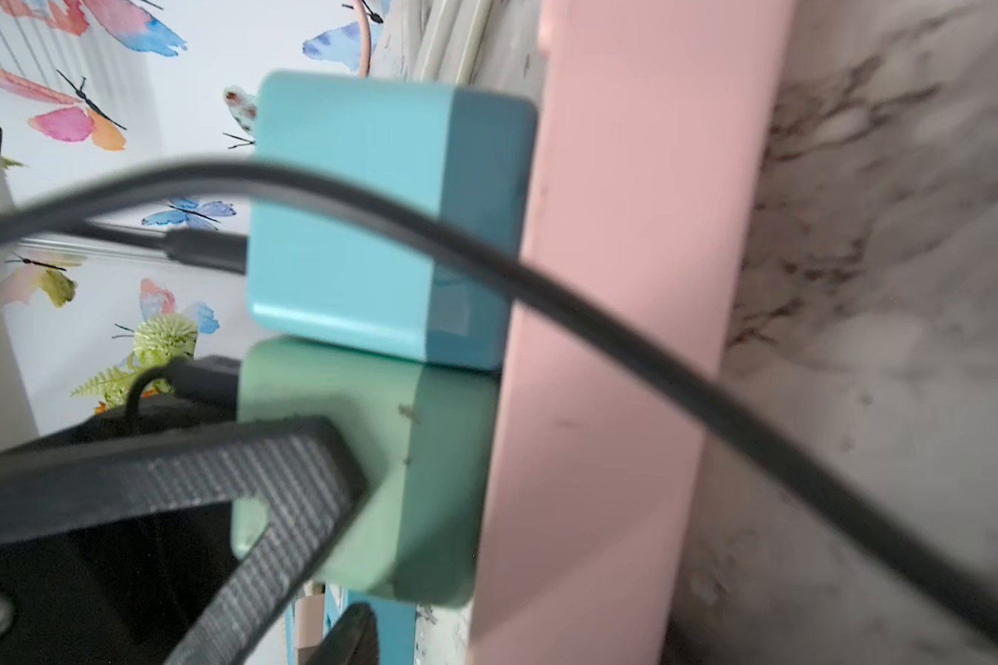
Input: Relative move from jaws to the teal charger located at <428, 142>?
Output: 0.009 m left, 0.081 m up and 0.010 m forward in the hand's frame.
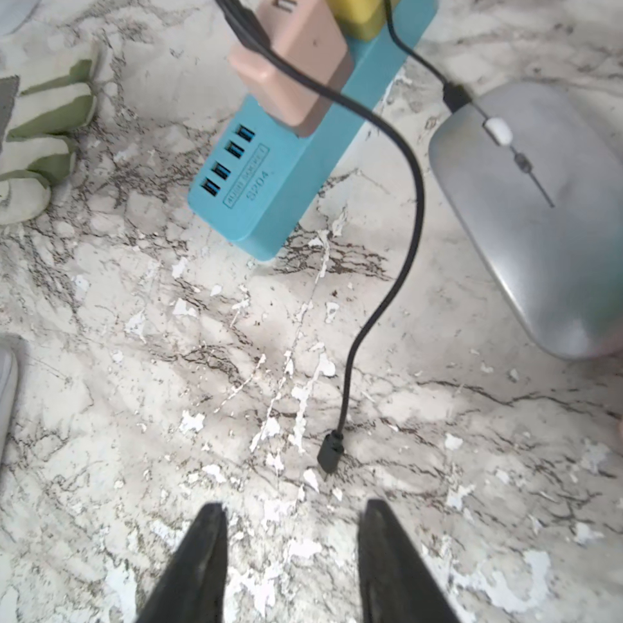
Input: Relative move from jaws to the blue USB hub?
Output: 0.011 m left, 0.038 m up and 0.147 m forward in the hand's frame.
